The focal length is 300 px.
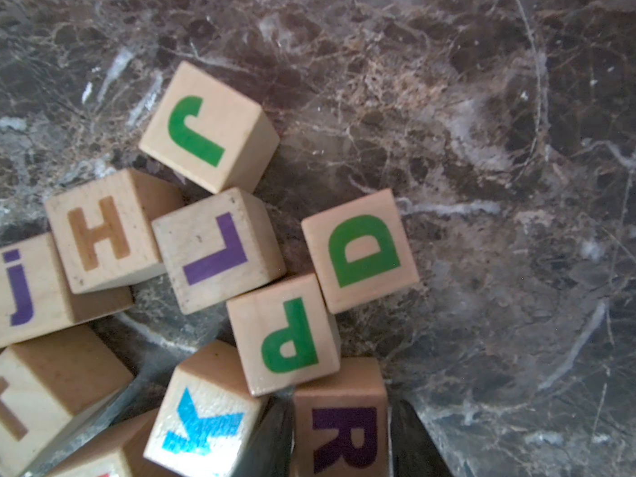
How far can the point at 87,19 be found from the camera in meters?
0.134

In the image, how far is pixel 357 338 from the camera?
12.3cm

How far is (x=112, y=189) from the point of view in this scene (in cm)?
10.0

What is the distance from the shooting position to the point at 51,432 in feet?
0.330

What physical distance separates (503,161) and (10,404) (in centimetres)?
19.0

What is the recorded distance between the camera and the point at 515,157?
0.118 metres

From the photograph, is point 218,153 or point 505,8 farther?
point 505,8

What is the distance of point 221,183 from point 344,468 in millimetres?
89

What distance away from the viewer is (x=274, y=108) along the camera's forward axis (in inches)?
5.01

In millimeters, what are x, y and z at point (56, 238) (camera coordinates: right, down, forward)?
(-82, 0, 102)

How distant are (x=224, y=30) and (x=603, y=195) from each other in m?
0.167

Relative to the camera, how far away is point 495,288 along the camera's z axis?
0.118 meters

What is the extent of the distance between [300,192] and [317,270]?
41 mm

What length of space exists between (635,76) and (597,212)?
5.3cm

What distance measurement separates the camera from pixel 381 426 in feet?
0.292

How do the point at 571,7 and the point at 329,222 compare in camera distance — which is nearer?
the point at 329,222

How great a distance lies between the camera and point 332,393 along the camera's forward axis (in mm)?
91

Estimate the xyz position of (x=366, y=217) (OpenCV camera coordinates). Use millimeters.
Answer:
(15, -6, 94)

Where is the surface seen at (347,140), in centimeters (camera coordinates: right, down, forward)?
(1.2, -3.7, 12.4)

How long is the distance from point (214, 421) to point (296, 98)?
11.3 centimetres
